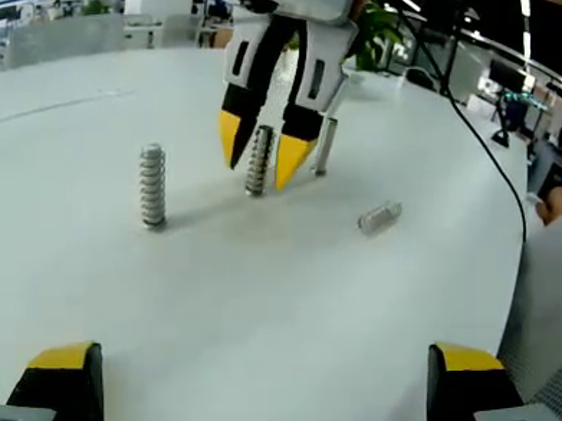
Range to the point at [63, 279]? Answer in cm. 14.4 centimetres
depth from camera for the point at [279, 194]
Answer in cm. 26.4 centimetres
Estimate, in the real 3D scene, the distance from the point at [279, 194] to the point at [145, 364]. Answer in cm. 17.9 centimetres
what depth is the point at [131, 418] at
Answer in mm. 96 millimetres
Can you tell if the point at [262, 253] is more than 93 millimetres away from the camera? yes
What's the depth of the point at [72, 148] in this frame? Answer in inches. 10.5 inches
